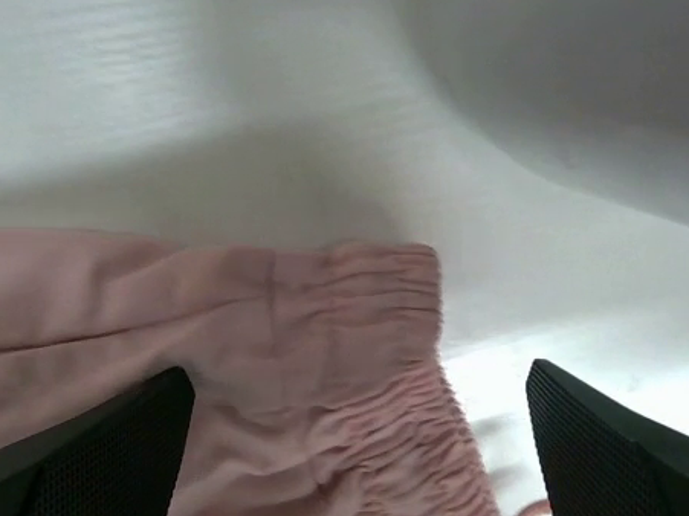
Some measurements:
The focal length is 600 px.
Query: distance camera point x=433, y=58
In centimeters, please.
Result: 17.2
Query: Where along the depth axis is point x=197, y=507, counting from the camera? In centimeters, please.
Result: 15.6
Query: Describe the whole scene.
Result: A dusty pink piece of clothing with a gathered, elastic-looking edge lies on a pale, slightly shiny surface. Two dark, textured gripper fingers reach in from the lower left and lower right. A blurry grey shape or shadow fills the upper right corner.
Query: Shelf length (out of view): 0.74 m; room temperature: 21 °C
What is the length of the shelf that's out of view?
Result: The shelf is 0.74 m long.
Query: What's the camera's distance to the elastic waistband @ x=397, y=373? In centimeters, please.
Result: 16.6
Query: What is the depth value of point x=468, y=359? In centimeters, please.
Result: 19.3
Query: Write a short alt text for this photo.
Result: Gathered pink garment between dark gripper fingers on a pale surface
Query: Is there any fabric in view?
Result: Yes, there is.
